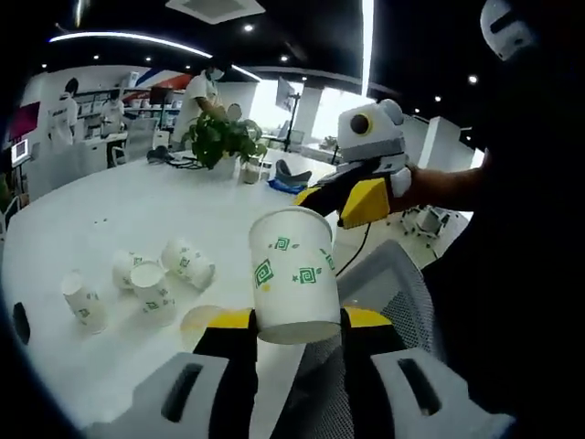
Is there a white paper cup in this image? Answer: yes
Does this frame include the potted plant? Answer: yes
